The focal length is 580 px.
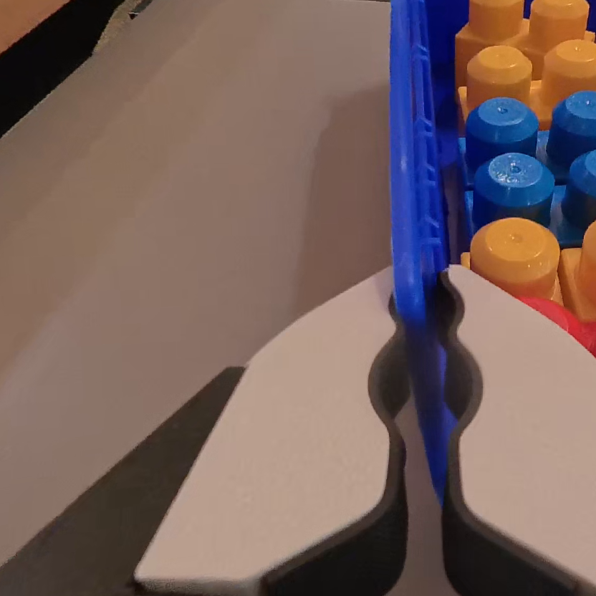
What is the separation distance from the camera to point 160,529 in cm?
7.3

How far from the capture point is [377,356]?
9.6cm

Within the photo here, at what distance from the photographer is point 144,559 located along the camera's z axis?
0.070 m

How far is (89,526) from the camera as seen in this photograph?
0.246 ft

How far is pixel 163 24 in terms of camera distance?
438 millimetres

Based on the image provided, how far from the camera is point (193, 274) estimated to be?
0.269m

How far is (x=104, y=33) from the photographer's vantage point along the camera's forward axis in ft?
1.581
